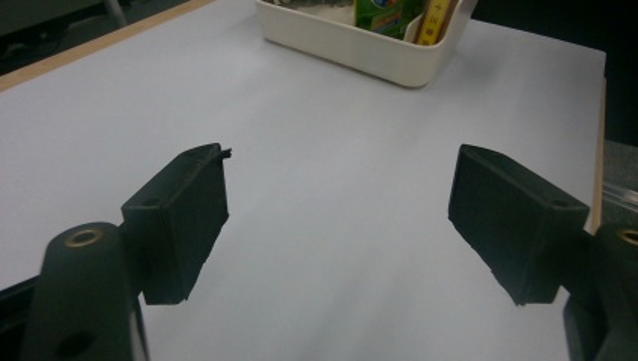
Q: For the log: distance between the bin near (361, 51) and pixel (265, 285) in centimeters?
A: 25.2
Q: Is pixel (437, 115) or pixel (262, 172) the nearer one?
A: pixel (262, 172)
Q: Estimate the camera's range to the bin near (361, 51). [centimeters]
A: 33.5
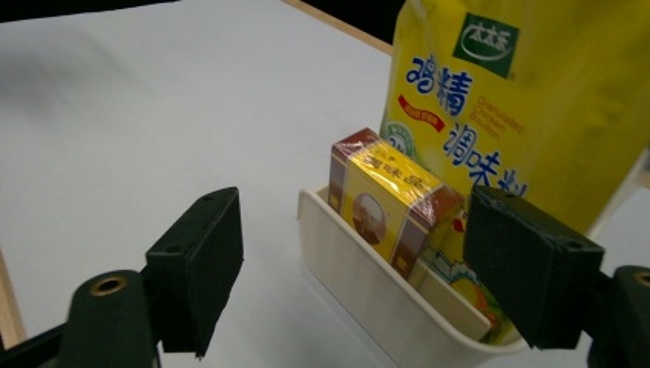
Q: For the log: distance between the small yellow box near (391, 204) and pixel (207, 279) in centimeters?
A: 8.9
Q: Is pixel (301, 129) or the small yellow box near (391, 204) the nearer one?
A: small yellow box near (391, 204)
Q: Estimate the camera's range to pixel (37, 126). [centimeters]
A: 33.4
